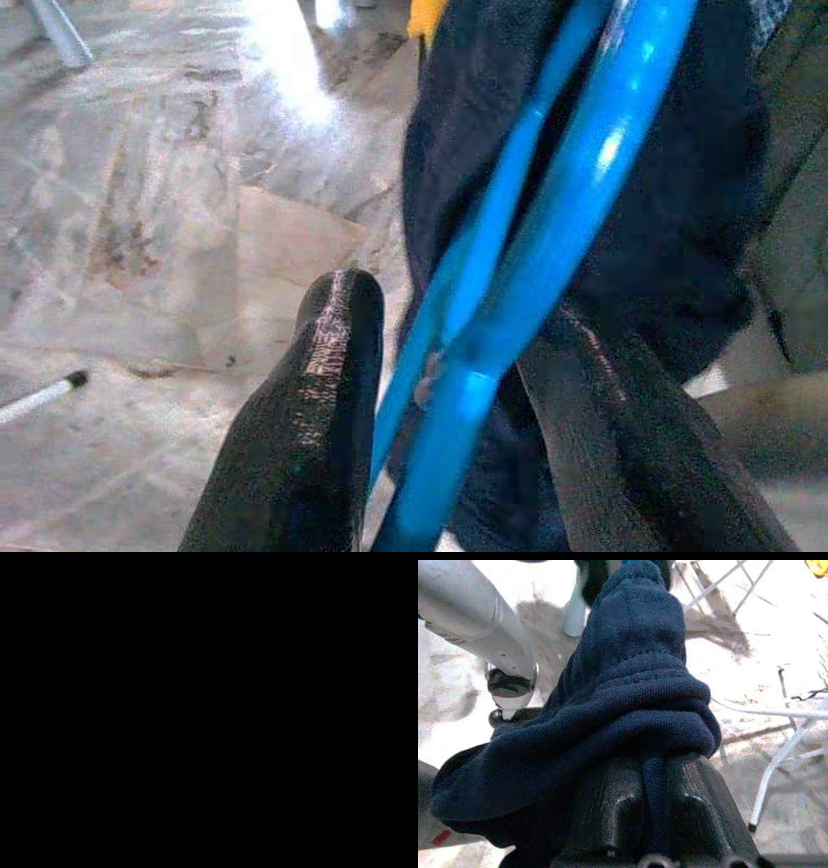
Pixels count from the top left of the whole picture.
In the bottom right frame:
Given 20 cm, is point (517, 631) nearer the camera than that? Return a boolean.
false
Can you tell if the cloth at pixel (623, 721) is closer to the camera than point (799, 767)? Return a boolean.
true
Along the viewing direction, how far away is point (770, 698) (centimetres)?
Close to 108.5 cm.
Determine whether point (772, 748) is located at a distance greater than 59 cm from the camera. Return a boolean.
true
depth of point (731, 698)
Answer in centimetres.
It's about 103.3 cm away.
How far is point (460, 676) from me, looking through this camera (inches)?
Roughly 31.9 in from the viewpoint.
